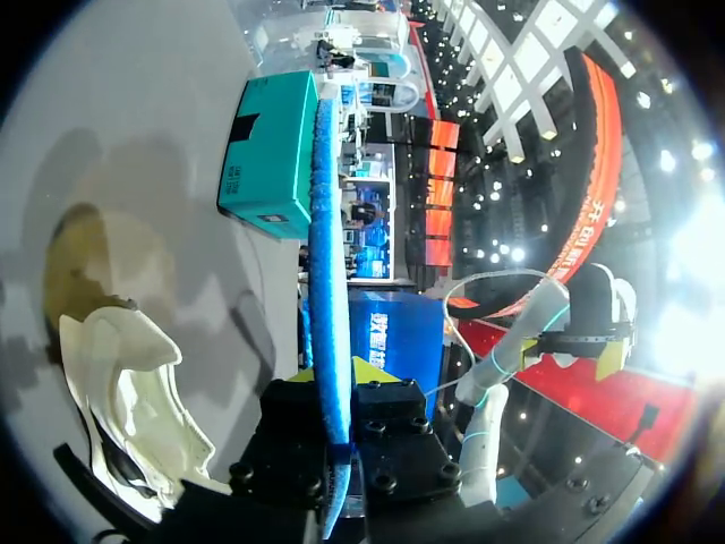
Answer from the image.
1. Tell me by how much the point at (x=424, y=341) is farther from the camera than the point at (x=167, y=228). Tell me briefly.
Around 2.13 metres, I think.
2. Distance of the point at (x=424, y=341) relative to the point at (x=508, y=162)? Tell me briefly.
Roughly 5.45 metres in a straight line.
3. How far away from the viewer does the point at (x=418, y=230) sit? Tell me briefly.
6.83 metres from the camera.
